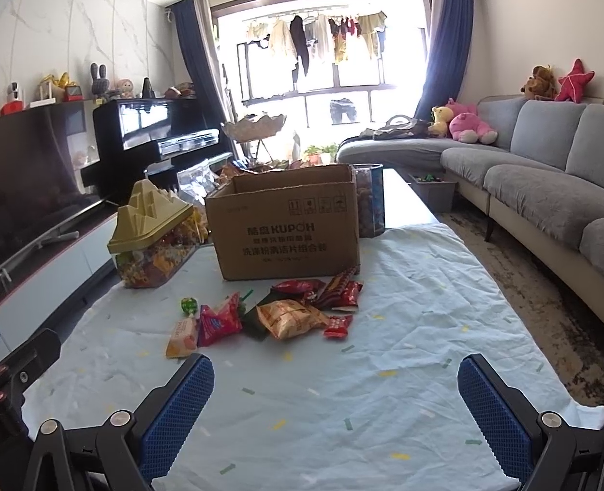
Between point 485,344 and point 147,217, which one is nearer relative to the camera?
point 485,344

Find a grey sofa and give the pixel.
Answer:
(598,224)

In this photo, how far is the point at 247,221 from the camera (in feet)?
1.452

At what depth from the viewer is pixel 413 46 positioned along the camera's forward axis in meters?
2.944

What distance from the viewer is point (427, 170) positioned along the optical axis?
191.0 cm

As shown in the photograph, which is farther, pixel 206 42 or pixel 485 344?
pixel 206 42

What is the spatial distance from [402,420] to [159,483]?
227 millimetres

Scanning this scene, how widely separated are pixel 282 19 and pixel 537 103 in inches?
114.84

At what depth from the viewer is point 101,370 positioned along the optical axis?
1.039ft

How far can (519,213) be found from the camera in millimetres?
916

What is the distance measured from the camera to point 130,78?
1.972 metres

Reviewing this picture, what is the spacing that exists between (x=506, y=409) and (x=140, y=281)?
58.8 cm

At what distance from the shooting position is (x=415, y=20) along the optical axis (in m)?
2.629

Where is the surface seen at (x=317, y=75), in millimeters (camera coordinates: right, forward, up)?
(164, 3758, 2433)

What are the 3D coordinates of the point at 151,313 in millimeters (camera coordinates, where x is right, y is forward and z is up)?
(-250, 436, -106)

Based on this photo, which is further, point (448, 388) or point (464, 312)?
point (464, 312)

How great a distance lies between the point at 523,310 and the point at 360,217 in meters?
0.748

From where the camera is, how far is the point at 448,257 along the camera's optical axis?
464mm
